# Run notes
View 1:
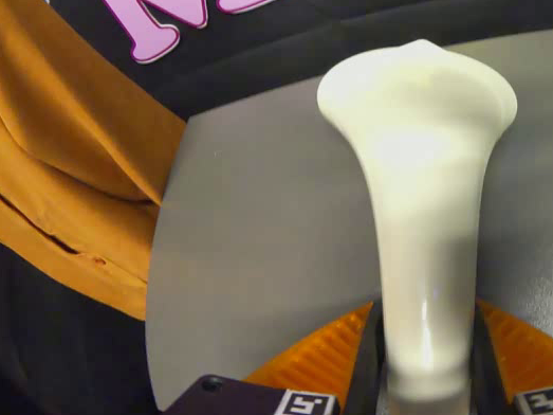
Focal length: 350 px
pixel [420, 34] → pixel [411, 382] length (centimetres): 62.6
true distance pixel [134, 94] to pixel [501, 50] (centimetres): 30.8
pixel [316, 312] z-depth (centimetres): 18.3
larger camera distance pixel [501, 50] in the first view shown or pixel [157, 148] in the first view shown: pixel [157, 148] in the first view shown
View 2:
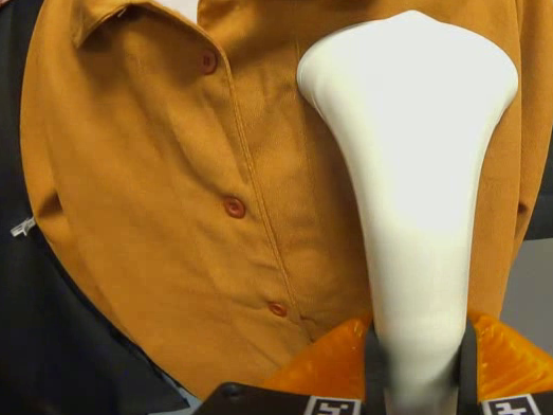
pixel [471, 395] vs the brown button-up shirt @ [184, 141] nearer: pixel [471, 395]
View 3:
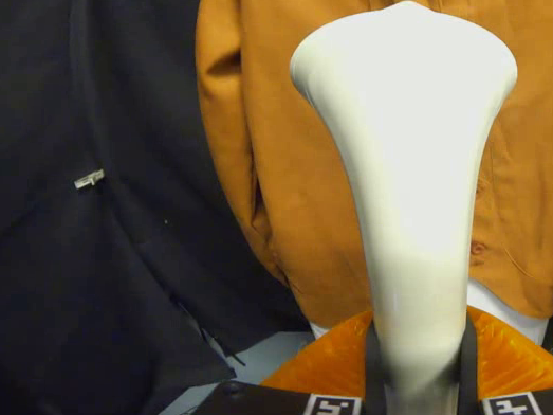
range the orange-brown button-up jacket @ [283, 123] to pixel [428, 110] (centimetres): 23.3
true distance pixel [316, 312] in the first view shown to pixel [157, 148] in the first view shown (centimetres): 21.8
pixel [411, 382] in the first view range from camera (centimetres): 10.9
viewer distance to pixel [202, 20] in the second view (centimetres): 15.6
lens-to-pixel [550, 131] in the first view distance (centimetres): 14.3
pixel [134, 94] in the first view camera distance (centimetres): 28.5
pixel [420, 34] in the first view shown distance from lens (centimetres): 51.2
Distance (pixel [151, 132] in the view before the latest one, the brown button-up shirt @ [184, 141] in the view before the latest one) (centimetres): 2.8
